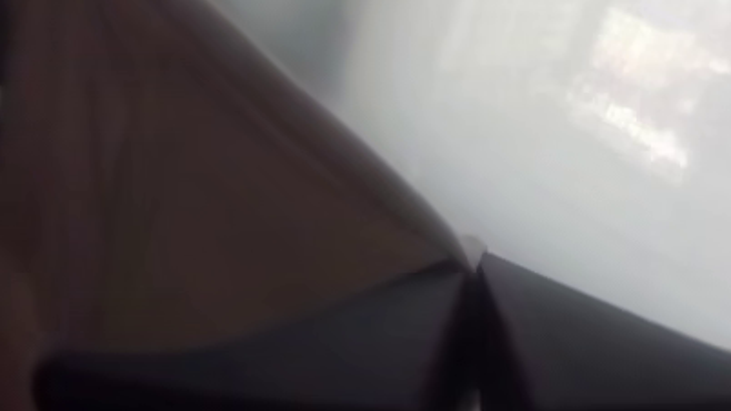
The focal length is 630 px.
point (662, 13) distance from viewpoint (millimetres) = 638
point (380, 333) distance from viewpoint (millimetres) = 64
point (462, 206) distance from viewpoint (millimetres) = 921
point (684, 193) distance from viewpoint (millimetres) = 670
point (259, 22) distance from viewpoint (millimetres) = 1176
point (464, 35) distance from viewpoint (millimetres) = 851
